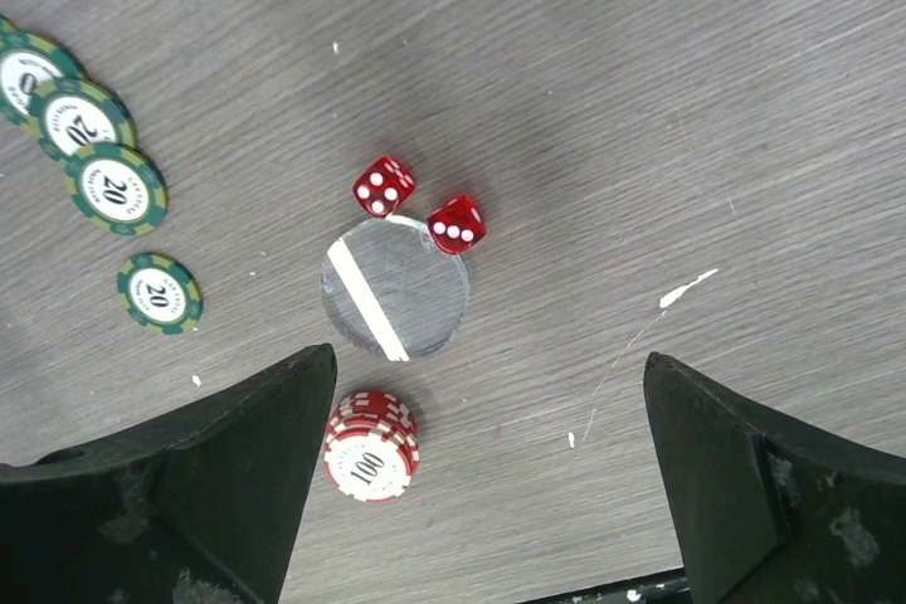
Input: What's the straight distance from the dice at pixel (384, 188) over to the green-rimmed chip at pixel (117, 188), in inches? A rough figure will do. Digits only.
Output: 5
